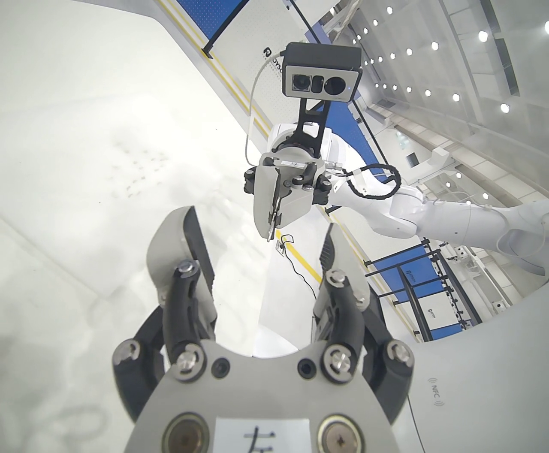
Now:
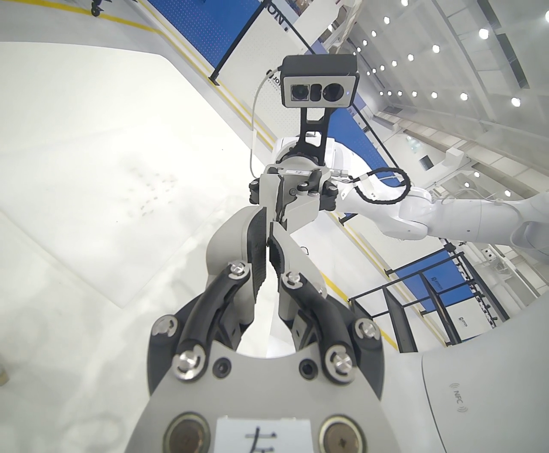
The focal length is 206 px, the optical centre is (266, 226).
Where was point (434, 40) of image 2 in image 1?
[434, 36]
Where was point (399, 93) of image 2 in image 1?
[394, 87]
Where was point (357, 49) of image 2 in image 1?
[357, 37]
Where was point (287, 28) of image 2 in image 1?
[289, 6]
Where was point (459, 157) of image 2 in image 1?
[444, 157]
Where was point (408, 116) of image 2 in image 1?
[400, 111]
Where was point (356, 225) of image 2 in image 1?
[341, 216]
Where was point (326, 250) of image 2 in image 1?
[310, 239]
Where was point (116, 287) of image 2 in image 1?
[98, 275]
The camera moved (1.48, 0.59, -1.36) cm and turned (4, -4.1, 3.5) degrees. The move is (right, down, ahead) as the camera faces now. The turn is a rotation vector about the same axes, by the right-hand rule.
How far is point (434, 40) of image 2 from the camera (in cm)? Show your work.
Same point in image 1: (434, 36)
Lens distortion: too large to triangulate
Depth by eye ≈ 364.0 cm
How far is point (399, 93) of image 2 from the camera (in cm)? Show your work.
Same point in image 1: (394, 87)
Lens distortion: too large to triangulate
Depth by eye ≈ 545.1 cm
